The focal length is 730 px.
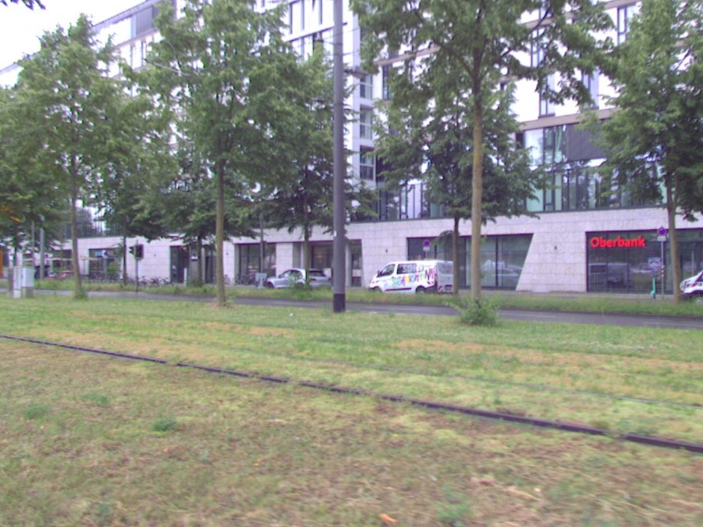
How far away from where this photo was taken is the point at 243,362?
1045 cm

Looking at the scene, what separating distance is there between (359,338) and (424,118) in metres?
18.3

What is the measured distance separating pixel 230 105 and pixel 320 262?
39767 mm

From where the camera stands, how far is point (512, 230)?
4463 centimetres

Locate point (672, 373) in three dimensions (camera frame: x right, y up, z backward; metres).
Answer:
(3.98, -1.33, -8.68)

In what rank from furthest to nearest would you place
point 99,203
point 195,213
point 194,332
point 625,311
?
point 99,203
point 195,213
point 625,311
point 194,332

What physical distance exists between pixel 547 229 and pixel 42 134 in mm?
27488

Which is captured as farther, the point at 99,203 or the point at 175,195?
the point at 99,203

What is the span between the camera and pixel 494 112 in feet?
98.9

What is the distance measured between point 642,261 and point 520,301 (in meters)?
17.3

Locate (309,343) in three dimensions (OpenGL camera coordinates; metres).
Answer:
(-0.72, -1.38, -13.09)

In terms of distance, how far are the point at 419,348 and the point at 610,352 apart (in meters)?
3.05

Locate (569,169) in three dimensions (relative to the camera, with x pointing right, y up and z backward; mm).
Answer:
(13004, 5437, -41995)

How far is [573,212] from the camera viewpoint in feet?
137

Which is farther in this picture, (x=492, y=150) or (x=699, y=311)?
(x=492, y=150)

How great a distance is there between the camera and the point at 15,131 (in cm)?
2983

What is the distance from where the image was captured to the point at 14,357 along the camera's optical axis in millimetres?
12051

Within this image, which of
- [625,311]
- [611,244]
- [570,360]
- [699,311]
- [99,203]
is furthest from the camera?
[99,203]

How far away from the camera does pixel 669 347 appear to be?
11.7 m

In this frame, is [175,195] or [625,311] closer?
[625,311]

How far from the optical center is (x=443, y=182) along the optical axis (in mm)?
31389

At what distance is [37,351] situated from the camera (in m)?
12.7

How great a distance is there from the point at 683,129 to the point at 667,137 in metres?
0.68
